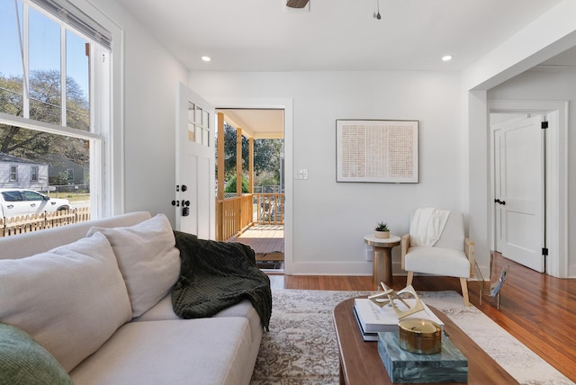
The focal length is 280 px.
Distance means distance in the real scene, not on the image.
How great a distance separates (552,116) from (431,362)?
388 centimetres

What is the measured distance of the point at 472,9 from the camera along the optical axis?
2.11m

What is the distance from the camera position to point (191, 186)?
269 cm

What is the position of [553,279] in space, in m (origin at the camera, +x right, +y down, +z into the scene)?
(3.02, 0.99, 3.15)

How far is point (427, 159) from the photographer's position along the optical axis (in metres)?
3.30

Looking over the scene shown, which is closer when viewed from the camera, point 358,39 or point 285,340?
point 285,340

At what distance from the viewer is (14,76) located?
140 cm

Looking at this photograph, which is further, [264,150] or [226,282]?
[264,150]

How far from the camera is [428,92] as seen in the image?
3.29 m

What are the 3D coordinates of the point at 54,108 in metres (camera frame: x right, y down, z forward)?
(-1.37, -0.49, 1.62)

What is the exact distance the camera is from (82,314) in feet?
3.33

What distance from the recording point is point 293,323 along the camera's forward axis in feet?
7.09

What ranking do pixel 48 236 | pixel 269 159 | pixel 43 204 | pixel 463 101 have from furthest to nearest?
1. pixel 269 159
2. pixel 463 101
3. pixel 43 204
4. pixel 48 236

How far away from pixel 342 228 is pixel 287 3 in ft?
7.96

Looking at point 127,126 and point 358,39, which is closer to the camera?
point 127,126

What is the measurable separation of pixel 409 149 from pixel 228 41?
2.29 meters

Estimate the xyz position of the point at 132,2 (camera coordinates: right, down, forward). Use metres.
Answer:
(-1.15, -1.41, 2.05)

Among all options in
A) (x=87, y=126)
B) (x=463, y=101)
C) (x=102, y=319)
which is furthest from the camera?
(x=463, y=101)

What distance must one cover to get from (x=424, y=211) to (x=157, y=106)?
2.98 m

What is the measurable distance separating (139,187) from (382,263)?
2463 millimetres

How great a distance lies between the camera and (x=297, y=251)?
3.31 metres

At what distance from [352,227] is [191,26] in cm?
261

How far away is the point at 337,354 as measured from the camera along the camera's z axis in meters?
1.76
